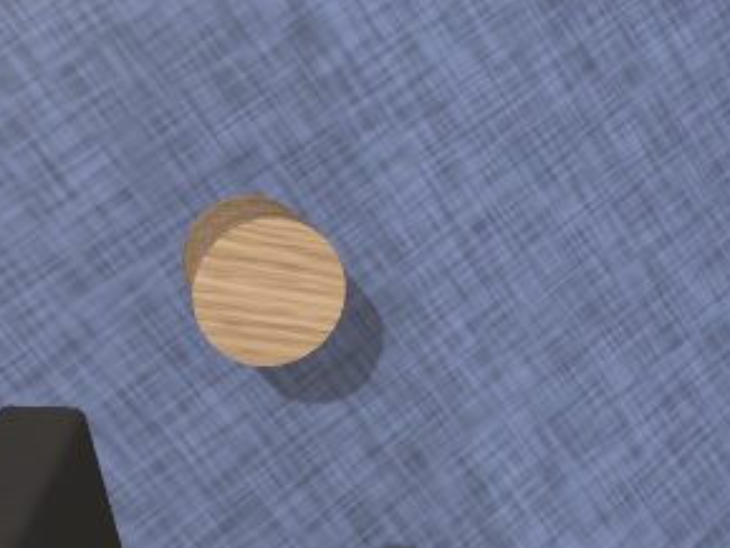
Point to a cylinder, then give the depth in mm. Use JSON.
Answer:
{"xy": [261, 281], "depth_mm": 307}

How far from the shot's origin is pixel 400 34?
0.36m

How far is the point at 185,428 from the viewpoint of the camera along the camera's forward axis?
37.1 centimetres

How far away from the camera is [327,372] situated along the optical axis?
14.87 inches

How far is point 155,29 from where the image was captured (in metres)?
0.35

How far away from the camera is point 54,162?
349 mm

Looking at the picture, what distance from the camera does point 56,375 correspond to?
0.36 m
